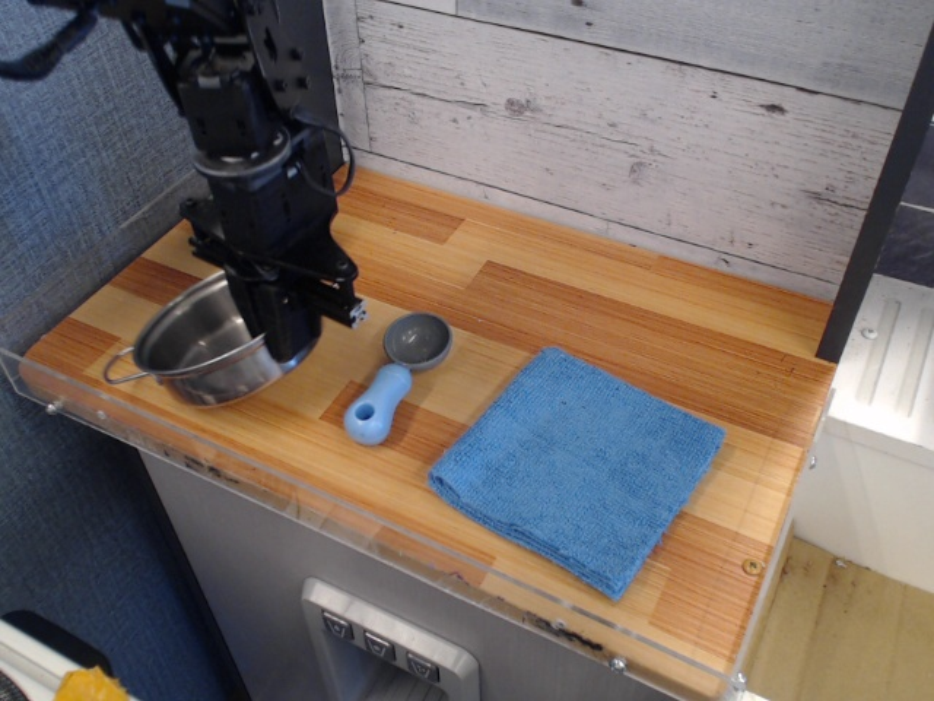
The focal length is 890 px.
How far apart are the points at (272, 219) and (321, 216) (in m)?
0.032
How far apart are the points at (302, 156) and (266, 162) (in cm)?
2.5
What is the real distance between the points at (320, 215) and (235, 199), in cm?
4.3
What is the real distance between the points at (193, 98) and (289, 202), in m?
0.060
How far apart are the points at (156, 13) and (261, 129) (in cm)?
6.6
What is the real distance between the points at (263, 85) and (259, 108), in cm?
1.0
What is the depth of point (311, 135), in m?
0.375
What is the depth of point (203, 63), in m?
0.344
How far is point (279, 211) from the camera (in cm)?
37.5
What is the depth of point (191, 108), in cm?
34.1
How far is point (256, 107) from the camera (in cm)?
34.0
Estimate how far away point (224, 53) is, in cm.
35.0
